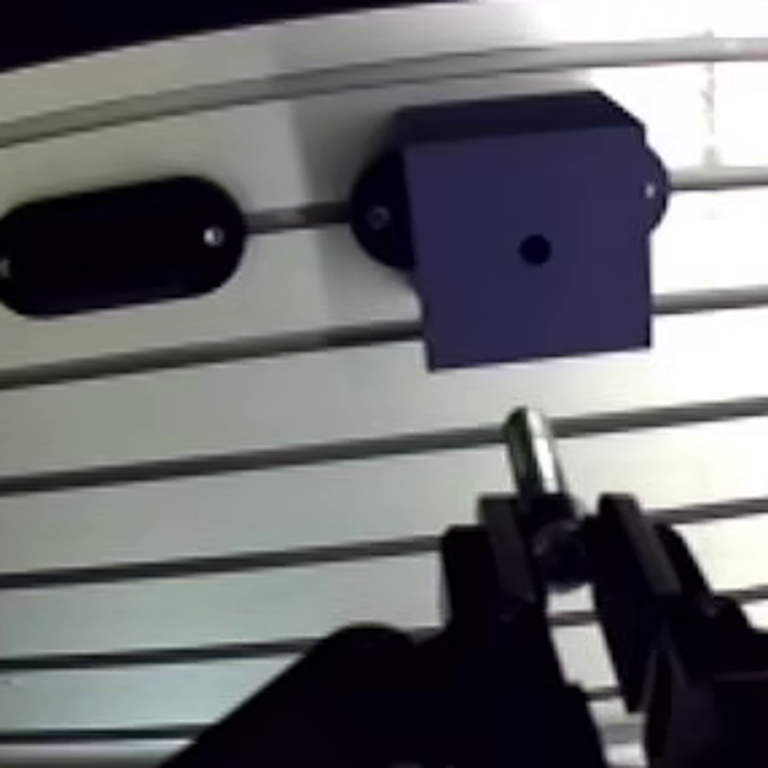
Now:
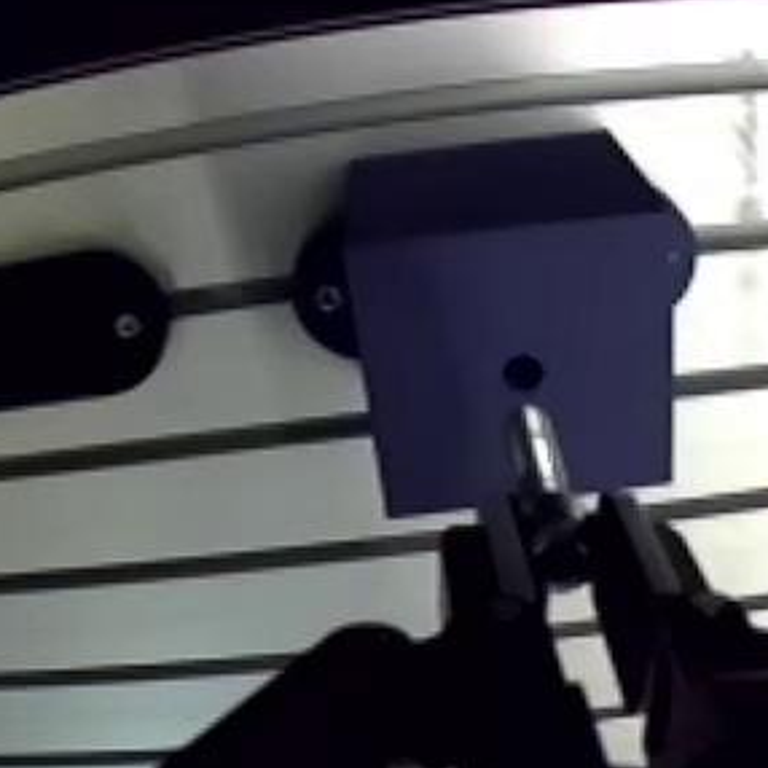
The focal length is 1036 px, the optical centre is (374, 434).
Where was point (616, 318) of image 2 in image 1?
[605, 209]
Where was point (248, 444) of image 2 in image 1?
[302, 348]
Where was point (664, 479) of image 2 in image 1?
[646, 346]
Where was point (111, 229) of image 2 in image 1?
[199, 160]
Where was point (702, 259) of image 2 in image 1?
[673, 196]
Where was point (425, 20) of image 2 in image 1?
[458, 0]
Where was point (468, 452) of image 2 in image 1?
[492, 317]
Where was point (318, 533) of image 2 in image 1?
[357, 430]
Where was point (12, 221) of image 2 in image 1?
[119, 151]
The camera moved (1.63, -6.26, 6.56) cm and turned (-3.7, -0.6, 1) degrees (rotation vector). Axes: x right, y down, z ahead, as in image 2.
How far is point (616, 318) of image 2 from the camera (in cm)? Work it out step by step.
Same point in image 1: (605, 209)
Lens distortion: too large to triangulate
Estimated depth ≈ 23.4 cm
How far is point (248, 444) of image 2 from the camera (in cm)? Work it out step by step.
Same point in image 1: (302, 348)
Lens distortion: small
Without the rotation = (302, 348) rotated by (3.7, 0.6, -1) degrees = (310, 281)
Shift in y = 281 − 444 = -163 px
Pixels from centre = 281 − 434 = -153 px
Depth = (focal length × move down − pixels from centre × move ahead) / shift = (1036 × (-6.26) − (-153) × 6.56) / (-163) = (-6485.36 − (-1003.68)) / (-163) = -5481.68 / (-163) = 33.6 cm
